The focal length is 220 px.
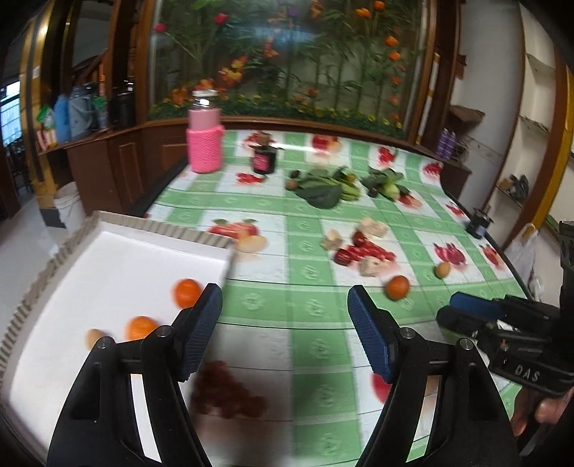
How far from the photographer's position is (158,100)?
1032mm

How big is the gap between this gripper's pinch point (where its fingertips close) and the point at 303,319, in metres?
0.107

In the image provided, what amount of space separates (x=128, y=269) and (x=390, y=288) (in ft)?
1.051

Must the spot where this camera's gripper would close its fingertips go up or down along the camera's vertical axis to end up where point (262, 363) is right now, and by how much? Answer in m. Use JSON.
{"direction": "down", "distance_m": 0.082}

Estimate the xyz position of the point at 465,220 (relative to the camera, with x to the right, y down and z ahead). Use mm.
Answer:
(511, -40, 467)

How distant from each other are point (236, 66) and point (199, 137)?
3.015ft

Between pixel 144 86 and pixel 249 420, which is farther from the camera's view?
pixel 144 86

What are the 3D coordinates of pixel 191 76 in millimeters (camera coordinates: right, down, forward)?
(-544, -932, 972)

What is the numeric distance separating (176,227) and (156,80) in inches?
52.84

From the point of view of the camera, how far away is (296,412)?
142 millimetres

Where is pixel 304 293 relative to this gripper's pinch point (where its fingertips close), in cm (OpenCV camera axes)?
(2.3, 3.3, 11.8)

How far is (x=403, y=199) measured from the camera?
489mm

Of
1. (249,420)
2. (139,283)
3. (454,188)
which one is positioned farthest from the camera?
(454,188)

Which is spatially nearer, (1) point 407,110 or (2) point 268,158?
(2) point 268,158

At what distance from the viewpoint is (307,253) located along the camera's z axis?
0.302m

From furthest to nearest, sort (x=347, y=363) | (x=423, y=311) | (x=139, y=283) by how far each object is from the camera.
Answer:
1. (x=423, y=311)
2. (x=139, y=283)
3. (x=347, y=363)

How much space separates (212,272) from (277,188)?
0.800ft

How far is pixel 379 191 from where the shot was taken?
0.484 metres

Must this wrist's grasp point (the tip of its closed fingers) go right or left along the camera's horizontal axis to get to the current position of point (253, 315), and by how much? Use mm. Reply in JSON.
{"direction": "left", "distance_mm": 32}

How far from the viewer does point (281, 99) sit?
115.7cm

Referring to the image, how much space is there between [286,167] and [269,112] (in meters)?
0.864

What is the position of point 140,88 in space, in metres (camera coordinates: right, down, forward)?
(-0.857, -0.870, 0.891)

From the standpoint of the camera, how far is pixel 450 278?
0.947ft

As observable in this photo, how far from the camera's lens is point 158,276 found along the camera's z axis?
22.6 centimetres

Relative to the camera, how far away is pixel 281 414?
0.459 ft

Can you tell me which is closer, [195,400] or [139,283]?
[195,400]

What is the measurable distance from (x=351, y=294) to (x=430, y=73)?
1.699 meters
